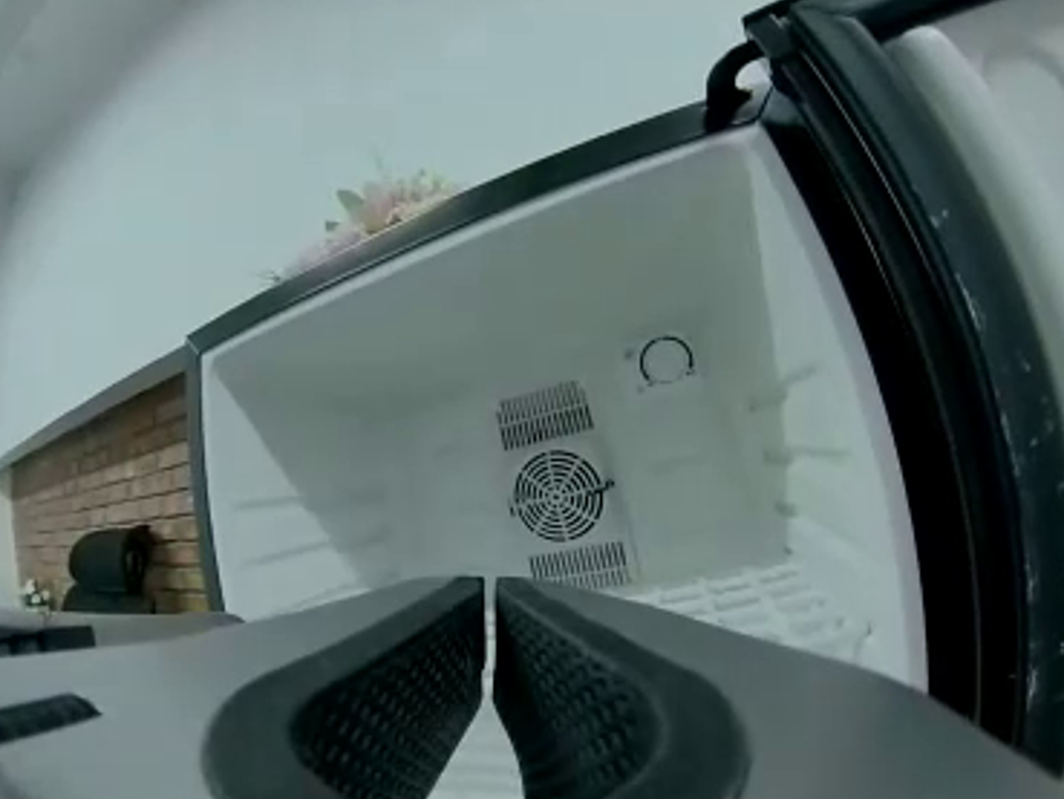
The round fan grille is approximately 84 mm in width.
